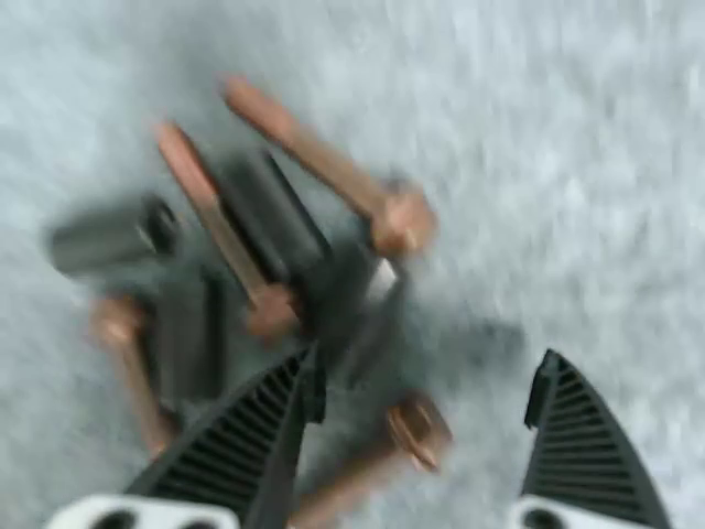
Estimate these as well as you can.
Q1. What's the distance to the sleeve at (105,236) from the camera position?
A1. The range from the camera to the sleeve at (105,236) is 14.1cm.

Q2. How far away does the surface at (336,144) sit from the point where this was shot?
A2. From the viewpoint of this photo, the surface at (336,144) is 14.3cm away.

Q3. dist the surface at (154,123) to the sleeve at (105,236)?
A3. The Euclidean distance from the surface at (154,123) to the sleeve at (105,236) measures 4.0cm.

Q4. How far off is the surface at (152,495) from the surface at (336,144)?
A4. The vector from the surface at (336,144) to the surface at (152,495) has a length of 10.0cm.

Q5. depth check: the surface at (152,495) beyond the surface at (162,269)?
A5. no

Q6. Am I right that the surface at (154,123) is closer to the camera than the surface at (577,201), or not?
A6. no

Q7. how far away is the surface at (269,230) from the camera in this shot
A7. The camera is separated from the surface at (269,230) by 13.1cm.

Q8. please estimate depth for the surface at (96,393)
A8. The estimated depth of the surface at (96,393) from the camera is 15.3cm.

